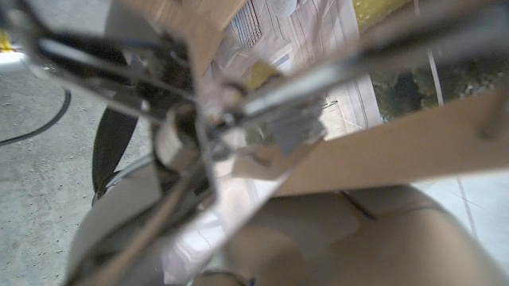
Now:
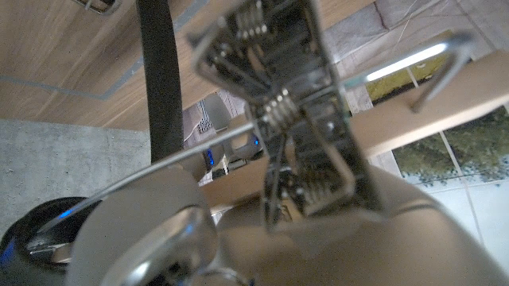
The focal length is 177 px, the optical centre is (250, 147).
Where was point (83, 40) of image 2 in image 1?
out of view
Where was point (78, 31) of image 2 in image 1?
out of view
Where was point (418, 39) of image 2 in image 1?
out of view
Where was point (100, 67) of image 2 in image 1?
out of view
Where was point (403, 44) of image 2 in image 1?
out of view
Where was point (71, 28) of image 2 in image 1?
out of view
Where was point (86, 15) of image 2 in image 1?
out of view
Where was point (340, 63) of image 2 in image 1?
out of view
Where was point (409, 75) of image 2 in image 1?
out of view
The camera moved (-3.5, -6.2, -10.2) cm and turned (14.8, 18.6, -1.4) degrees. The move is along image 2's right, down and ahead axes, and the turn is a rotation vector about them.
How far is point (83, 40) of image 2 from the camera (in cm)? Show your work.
Match in image 1: out of view, so can't triangulate
Estimated depth: about 33.4 cm
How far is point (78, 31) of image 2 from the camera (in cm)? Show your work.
Match in image 1: out of view, so can't triangulate
Estimated depth: about 31.5 cm
